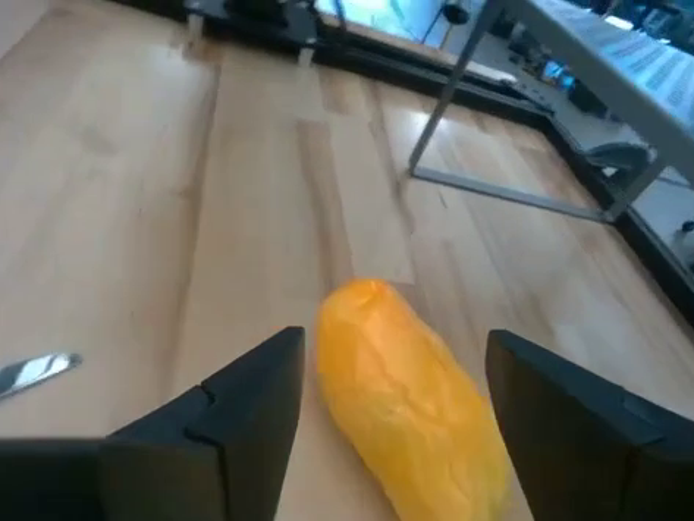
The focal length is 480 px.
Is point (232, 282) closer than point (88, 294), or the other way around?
point (88, 294)

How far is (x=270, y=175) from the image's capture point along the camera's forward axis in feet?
1.09

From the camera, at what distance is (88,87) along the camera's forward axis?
335 millimetres

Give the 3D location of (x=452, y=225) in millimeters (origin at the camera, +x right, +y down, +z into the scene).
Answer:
(82, -27, 367)

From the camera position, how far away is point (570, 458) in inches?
2.80

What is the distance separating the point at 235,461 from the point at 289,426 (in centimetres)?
2.9

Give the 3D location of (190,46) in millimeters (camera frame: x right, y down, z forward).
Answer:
(-141, -192, 431)

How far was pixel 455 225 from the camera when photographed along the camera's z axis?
0.37m

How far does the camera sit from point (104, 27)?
1.325 feet

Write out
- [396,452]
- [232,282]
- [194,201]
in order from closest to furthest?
[396,452]
[232,282]
[194,201]

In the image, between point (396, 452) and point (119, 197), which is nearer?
point (396, 452)

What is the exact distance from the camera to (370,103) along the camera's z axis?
0.48 meters

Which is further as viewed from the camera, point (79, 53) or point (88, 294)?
point (79, 53)

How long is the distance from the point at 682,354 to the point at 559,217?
0.15m

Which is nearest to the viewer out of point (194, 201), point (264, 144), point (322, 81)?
point (194, 201)

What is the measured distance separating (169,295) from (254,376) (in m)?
0.17

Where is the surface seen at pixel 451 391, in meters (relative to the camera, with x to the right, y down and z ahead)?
(0.041, 0.051, 0.183)

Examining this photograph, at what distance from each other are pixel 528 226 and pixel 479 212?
0.05m

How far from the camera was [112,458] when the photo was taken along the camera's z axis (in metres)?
0.04

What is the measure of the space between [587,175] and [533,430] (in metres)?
0.50

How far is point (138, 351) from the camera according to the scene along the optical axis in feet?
0.68

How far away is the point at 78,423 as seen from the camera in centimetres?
17.9

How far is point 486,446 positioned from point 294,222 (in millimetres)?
181
